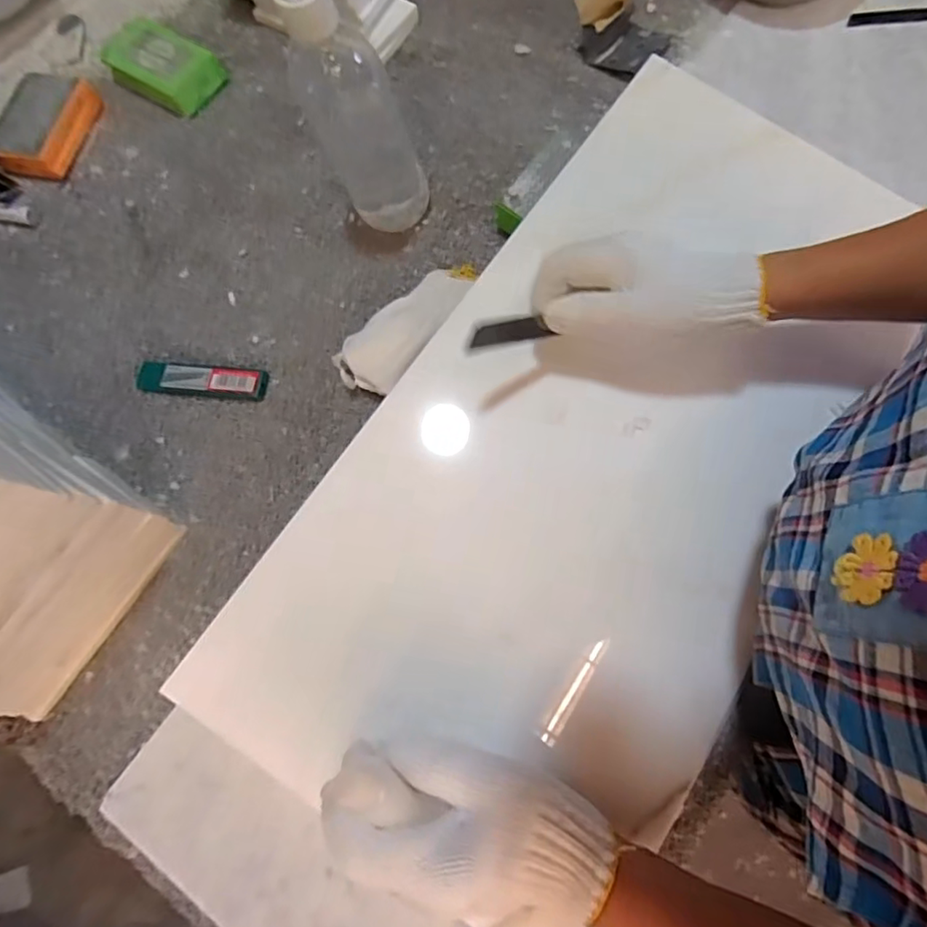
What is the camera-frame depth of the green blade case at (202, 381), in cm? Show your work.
Edge pixels: (136, 376), (269, 384)
Actual size across the view ≈ 10.6 cm
Size in the image = √((269 - 136)² + (384 - 376)²) = 133 px
Focal length ≈ 580 px
Distance = focal length × actual size / size in the image = 580 × 10.6 / 133 = 46.2 cm
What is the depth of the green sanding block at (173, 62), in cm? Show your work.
Edge pixels: (111, 37), (217, 96)
Actual size across the view ≈ 11.5 cm
Size in the image = √((217 - 111)² + (96 - 37)²) = 121 px
Distance = focal length × actual size / size in the image = 580 × 11.5 / 121 = 55.1 cm
